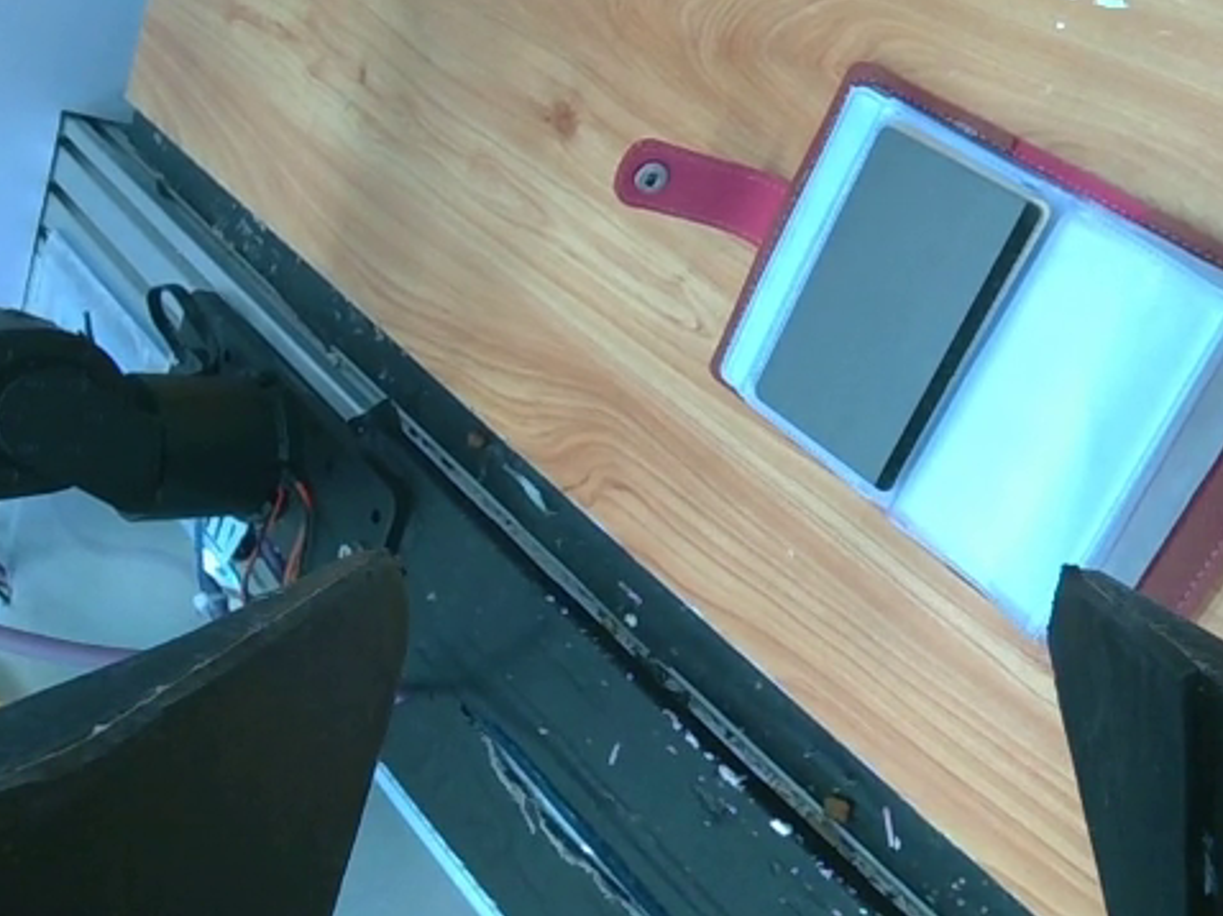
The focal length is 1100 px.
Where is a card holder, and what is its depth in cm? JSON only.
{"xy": [1173, 359], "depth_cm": 24.9}
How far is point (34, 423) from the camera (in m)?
0.386
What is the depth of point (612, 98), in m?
0.375
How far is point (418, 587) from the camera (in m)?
0.442
